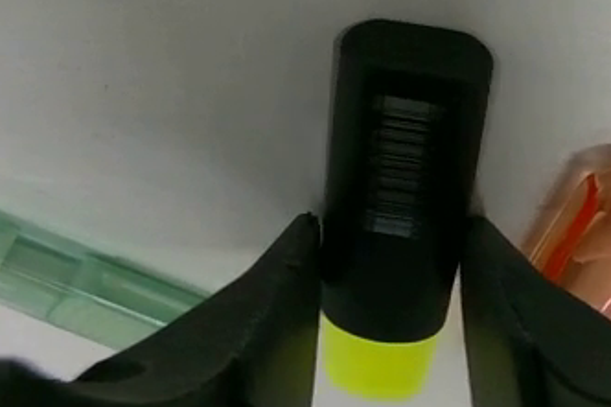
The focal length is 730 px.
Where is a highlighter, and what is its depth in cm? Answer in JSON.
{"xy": [411, 81], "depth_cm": 10.6}
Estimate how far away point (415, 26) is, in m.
0.11
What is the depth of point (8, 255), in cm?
15.8
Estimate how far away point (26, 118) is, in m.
0.13
